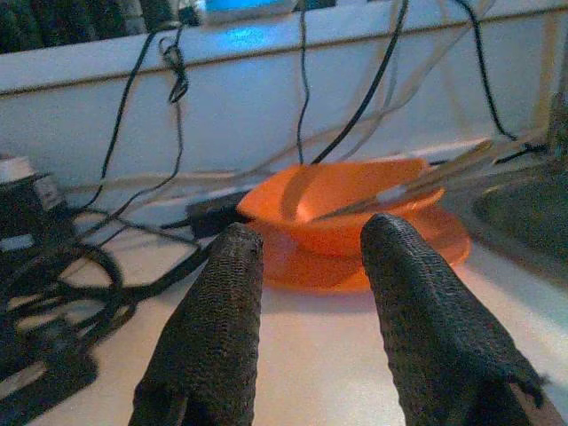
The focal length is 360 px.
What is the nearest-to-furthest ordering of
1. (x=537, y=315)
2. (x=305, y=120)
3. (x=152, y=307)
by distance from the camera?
(x=537, y=315), (x=152, y=307), (x=305, y=120)

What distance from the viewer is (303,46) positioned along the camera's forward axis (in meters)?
0.43

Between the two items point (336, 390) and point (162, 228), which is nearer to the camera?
point (336, 390)

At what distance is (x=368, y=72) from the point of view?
45.2cm

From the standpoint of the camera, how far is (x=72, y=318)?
29.1 cm

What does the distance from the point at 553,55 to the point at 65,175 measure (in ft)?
2.18

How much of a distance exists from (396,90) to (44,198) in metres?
0.44

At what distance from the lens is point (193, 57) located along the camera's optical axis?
41.1cm

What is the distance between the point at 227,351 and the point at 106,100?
0.43 m

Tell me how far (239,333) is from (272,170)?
0.41 meters

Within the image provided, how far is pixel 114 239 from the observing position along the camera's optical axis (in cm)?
43.9

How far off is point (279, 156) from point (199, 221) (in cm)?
13.4

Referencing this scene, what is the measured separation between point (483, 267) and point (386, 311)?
25.1 cm

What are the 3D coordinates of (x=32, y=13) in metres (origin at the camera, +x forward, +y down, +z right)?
(0.420, -0.237, -0.301)

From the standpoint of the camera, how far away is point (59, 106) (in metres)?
0.41

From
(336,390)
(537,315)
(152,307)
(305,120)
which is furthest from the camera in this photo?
(305,120)

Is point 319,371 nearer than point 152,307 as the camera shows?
Yes

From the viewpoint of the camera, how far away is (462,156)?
0.31m

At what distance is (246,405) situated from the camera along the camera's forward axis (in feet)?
0.22

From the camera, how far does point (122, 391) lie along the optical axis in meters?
0.22

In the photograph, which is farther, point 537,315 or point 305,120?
point 305,120

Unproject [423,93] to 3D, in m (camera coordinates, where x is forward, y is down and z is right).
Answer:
(0.483, -0.164, 0.184)

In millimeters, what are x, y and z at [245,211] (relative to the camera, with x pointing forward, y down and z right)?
(305, -2, -36)
